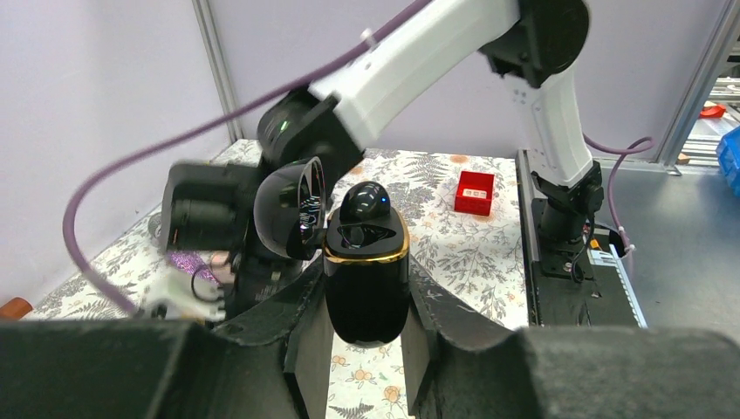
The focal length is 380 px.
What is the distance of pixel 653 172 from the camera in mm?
766

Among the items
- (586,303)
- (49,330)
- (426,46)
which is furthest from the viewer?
(586,303)

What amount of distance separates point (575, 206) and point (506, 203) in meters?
0.180

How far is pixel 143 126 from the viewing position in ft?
2.414

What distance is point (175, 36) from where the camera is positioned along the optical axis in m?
0.789

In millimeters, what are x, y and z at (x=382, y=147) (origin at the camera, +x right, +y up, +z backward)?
(27, 168, -951)

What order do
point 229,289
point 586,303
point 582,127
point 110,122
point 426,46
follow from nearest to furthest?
point 426,46 < point 229,289 < point 586,303 < point 110,122 < point 582,127

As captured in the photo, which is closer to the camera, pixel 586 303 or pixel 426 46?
pixel 426 46

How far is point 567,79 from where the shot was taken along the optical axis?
38.5 cm

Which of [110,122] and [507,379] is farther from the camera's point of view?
[110,122]

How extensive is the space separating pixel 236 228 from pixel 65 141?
50.1cm

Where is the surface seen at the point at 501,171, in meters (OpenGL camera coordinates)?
(0.279, 0.090, -0.806)

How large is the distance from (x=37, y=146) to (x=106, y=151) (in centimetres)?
11.5

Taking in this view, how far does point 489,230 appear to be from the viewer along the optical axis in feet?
2.128

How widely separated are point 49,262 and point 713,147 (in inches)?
51.71

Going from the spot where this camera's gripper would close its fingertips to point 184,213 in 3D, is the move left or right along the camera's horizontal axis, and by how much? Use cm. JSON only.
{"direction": "left", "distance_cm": 13.4}

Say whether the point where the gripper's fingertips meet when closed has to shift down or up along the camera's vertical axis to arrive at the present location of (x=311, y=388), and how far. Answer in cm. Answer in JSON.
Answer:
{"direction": "down", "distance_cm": 2.2}

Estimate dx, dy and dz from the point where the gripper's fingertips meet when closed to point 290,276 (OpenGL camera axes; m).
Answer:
(-0.070, -0.037, -0.183)

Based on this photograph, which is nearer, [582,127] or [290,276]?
[290,276]

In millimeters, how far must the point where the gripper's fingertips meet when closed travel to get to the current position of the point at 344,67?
206

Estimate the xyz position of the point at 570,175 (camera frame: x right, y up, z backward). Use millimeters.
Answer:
(258, 49, -486)

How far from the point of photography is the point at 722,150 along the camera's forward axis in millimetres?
739

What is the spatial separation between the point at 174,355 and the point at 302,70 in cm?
93.6

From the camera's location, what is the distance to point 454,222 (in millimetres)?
671

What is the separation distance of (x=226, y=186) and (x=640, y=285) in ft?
1.852

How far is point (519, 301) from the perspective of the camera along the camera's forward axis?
20.50 inches

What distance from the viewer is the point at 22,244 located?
1.800ft
